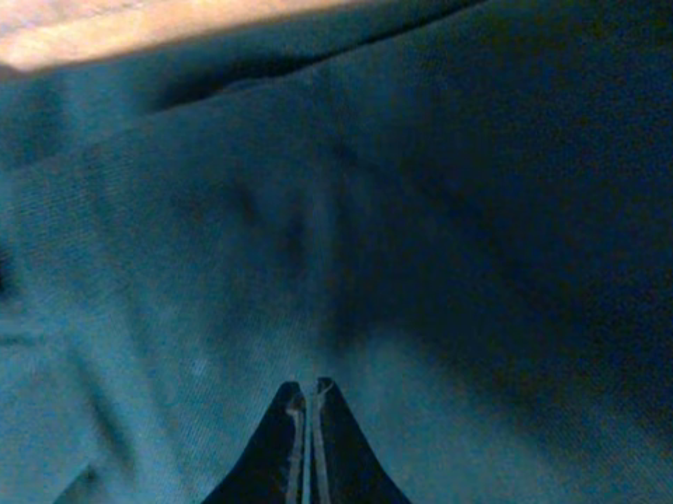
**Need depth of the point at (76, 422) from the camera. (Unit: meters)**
~0.166 m

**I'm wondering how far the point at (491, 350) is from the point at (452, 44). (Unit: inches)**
~3.5 in

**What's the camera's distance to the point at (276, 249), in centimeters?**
~15.0 cm

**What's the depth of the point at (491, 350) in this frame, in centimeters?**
~13.5 cm

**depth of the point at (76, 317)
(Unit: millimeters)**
~157 mm

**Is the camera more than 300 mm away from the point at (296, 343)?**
no

